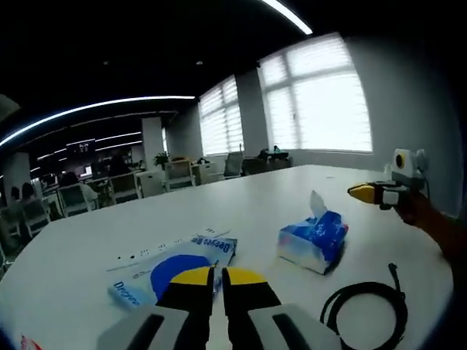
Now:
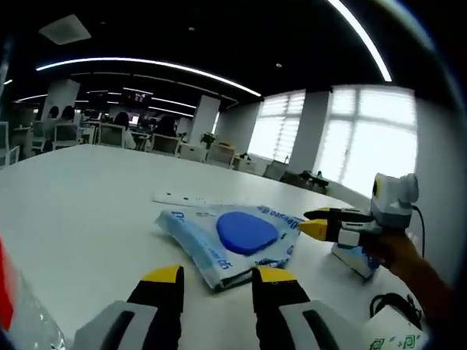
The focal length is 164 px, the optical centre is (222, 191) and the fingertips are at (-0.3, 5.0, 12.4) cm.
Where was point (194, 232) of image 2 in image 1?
[132, 298]
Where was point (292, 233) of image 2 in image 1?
[226, 257]
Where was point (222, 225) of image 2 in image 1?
[155, 280]
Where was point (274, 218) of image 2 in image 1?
[206, 247]
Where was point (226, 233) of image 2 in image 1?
[159, 287]
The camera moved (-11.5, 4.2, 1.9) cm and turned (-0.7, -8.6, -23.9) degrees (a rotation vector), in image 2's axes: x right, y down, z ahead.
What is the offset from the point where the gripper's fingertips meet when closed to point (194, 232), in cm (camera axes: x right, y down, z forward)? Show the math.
Match in image 1: (132, 298)
Lens distortion: too large to triangulate
Depth by eye ≈ 16.0 cm
Right of the camera ≈ -2.8 cm
Down from the camera ≈ 4.2 cm
From the fingertips = (right, down, depth) - fingertips = (-2.8, 4.2, 16.0) - (-0.3, 5.0, 12.4) = (-2.5, -0.8, 3.6) cm
Between the fingers? no
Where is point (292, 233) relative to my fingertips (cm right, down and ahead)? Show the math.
Match in image 1: (226, 257)
Lens distortion: too large to triangulate
Depth by eye ≈ 24.0 cm
Right of the camera ≈ 11.3 cm
Down from the camera ≈ 6.8 cm
From the fingertips = (right, down, depth) - fingertips = (11.3, 6.8, 24.0) - (-0.3, 5.0, 12.4) = (11.6, 1.8, 11.6) cm
Between the fingers? no
